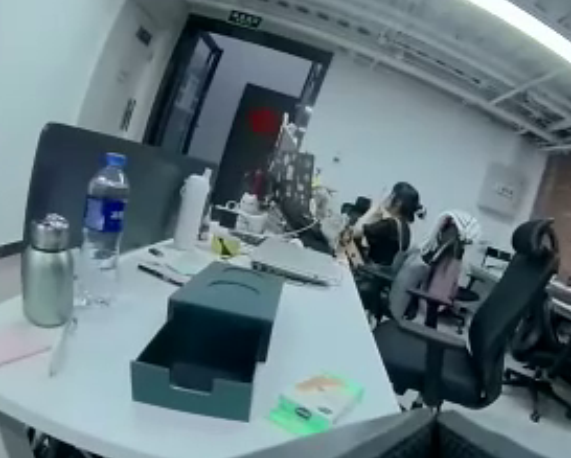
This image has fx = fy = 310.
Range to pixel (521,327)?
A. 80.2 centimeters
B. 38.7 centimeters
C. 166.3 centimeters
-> C
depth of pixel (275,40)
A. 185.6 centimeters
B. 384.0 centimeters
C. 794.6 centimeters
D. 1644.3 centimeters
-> B
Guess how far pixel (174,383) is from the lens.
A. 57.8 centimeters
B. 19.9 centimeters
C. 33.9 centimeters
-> C
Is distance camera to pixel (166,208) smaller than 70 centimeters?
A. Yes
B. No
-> B
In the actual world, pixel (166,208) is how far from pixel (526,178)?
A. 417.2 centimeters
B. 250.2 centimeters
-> A
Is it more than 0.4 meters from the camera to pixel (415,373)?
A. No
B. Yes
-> B
